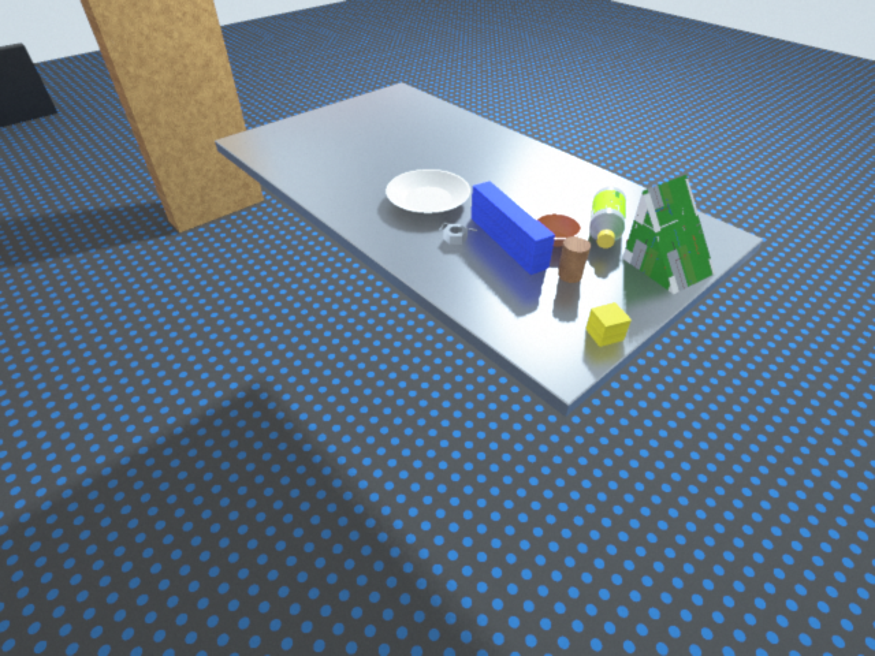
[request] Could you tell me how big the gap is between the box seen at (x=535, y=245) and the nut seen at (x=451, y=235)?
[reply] Approximately 0.04 m
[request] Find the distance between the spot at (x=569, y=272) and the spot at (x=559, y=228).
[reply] Approximately 0.15 m
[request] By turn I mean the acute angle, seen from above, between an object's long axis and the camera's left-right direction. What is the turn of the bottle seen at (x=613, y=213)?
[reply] Approximately 74 degrees
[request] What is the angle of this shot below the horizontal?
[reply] Approximately 44 degrees
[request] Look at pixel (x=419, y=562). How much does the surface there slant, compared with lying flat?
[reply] Approximately 0 degrees
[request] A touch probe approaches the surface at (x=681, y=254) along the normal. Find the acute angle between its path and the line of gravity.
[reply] Approximately 49 degrees
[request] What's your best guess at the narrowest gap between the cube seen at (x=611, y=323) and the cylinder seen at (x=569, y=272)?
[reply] Approximately 0.10 m
